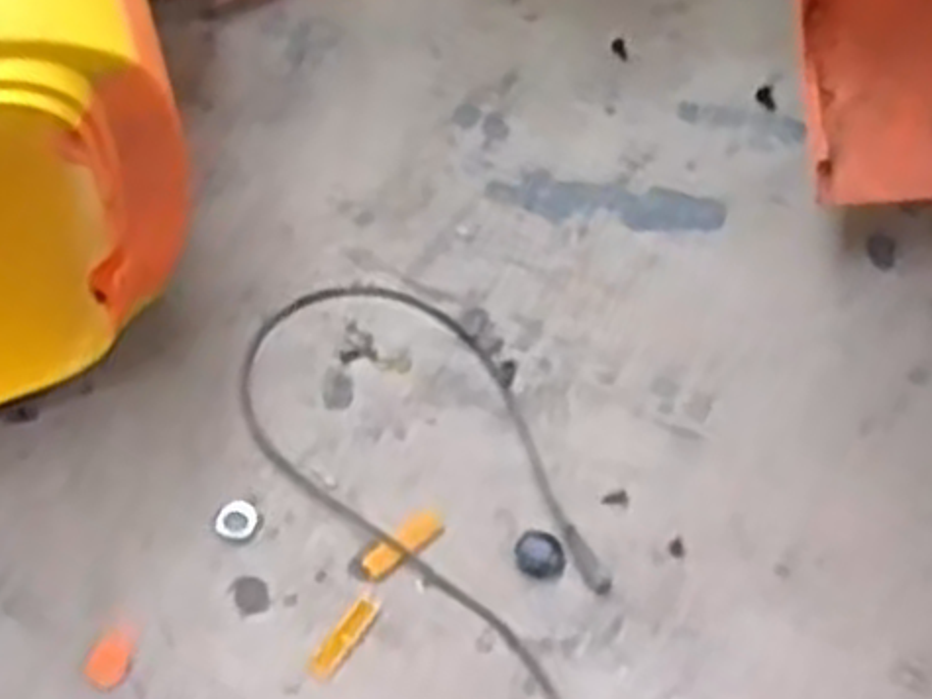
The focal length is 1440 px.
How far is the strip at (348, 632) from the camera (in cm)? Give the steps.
Opposite edges: (375, 599), (313, 677)
Real size: about 4.9 cm
Size in pixels = sqrt((375 - 313)^2 + (677 - 599)^2) = 100 px
Depth = focal length * real size / size in pixels = 1440 * 4.9 / 100 = 70.6 cm
